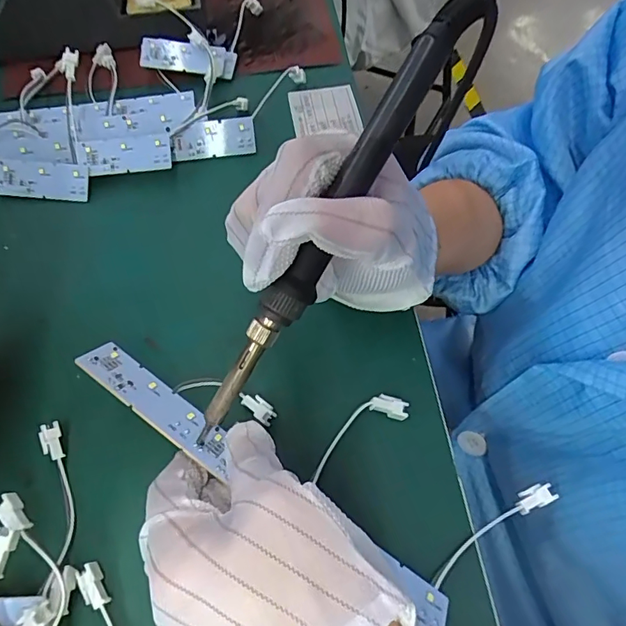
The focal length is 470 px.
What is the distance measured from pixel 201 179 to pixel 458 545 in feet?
0.924

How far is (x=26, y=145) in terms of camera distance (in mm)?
327

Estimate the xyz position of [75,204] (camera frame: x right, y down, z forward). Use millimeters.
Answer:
(-167, -76, 324)

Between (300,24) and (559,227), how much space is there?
0.298 meters

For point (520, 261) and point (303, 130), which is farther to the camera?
point (303, 130)

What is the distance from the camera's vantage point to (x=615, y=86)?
0.268 m

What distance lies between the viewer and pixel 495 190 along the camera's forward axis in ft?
0.998

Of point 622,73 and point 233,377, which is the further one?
point 622,73

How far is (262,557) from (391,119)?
16.0 cm

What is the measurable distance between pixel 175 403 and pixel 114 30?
340mm

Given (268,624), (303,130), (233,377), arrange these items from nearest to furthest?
(268,624) < (233,377) < (303,130)

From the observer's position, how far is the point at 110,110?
0.351m

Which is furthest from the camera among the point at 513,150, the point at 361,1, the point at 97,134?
the point at 361,1

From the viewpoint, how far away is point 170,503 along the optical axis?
17.7 centimetres

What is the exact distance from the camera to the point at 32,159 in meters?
0.321

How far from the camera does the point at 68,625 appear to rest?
0.199m

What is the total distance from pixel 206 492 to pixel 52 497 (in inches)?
3.52

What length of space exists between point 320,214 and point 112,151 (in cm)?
22.1

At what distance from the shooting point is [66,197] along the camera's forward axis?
32.0cm

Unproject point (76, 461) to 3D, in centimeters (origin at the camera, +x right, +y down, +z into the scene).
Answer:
(-12.5, 7.9, 23.9)

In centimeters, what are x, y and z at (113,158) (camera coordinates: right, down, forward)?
(-13.8, -10.7, 32.2)

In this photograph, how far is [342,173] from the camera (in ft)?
0.613

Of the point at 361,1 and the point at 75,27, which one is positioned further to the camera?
the point at 361,1
